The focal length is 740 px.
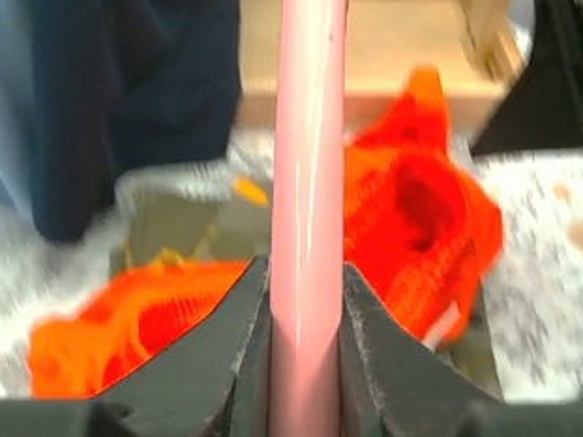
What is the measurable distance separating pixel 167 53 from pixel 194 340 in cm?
55.1

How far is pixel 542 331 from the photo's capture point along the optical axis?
1.956ft

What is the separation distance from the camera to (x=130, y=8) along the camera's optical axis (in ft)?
1.694

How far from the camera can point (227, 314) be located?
111mm

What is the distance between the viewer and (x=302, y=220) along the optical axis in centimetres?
11.5

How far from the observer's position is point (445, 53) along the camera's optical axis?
0.803 meters

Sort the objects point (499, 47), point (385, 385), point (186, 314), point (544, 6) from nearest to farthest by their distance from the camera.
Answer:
point (385, 385)
point (544, 6)
point (186, 314)
point (499, 47)

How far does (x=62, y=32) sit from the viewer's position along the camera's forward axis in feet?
1.478

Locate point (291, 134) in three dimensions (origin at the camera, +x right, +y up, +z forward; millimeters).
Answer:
(0, 14, 120)

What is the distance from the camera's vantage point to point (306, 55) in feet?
0.404

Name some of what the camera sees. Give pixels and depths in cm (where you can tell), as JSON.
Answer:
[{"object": "shorts", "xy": [420, 214], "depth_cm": 52.2}, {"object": "hanger", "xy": [306, 104]}]

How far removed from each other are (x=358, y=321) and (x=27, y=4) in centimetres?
43.6

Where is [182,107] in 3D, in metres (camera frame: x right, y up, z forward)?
(-0.096, 0.098, 0.649)

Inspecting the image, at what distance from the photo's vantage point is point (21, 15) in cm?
47.4

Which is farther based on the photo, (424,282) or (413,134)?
(413,134)

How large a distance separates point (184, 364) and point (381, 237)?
16.54 inches

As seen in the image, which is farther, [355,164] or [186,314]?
[355,164]
